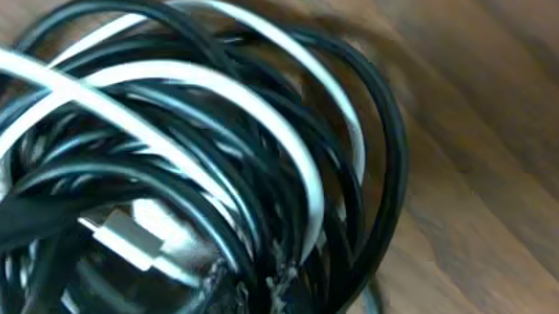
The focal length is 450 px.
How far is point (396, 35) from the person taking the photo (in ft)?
0.372

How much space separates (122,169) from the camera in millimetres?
103

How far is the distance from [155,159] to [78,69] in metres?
0.030

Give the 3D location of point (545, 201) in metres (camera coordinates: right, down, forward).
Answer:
(0.068, 0.011, 0.119)

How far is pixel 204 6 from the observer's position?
0.370ft

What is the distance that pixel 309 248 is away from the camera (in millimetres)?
105

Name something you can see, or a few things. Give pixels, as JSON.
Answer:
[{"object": "cables", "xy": [177, 157]}]

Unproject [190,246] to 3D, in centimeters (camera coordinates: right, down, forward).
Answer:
(-2.4, 2.5, 12.1)

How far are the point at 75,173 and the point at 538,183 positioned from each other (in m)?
0.116

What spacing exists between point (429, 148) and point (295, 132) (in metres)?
0.040

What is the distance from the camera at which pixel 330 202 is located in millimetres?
108

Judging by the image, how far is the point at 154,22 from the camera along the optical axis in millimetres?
116

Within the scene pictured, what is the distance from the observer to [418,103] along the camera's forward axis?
0.117m

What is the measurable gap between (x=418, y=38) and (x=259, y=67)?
0.040m

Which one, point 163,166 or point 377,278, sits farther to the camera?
point 377,278

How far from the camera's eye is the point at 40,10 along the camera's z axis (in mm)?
122

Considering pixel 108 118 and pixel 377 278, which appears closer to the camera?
pixel 108 118

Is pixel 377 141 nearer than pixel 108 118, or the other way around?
pixel 108 118
